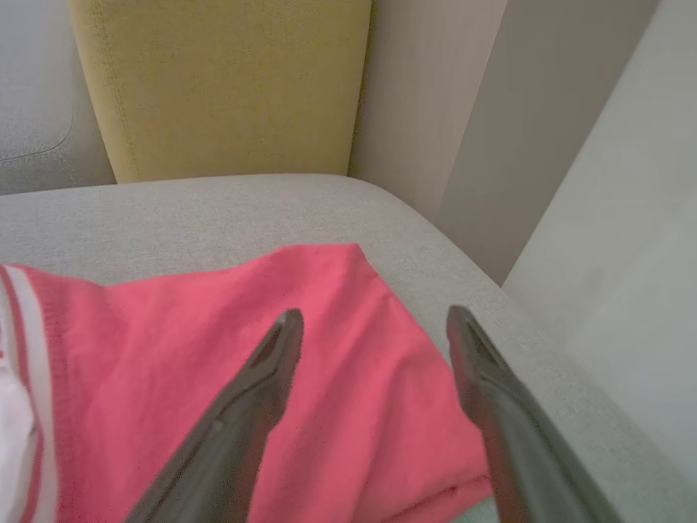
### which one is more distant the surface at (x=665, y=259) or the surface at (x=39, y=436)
The surface at (x=665, y=259).

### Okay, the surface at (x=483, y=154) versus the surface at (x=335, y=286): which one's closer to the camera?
The surface at (x=335, y=286).

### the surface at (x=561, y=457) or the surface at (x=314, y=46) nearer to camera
The surface at (x=561, y=457).

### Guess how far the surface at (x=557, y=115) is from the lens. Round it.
17in.

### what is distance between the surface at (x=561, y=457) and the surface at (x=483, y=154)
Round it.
16in.

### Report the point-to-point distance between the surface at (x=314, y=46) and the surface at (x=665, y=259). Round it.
19in.

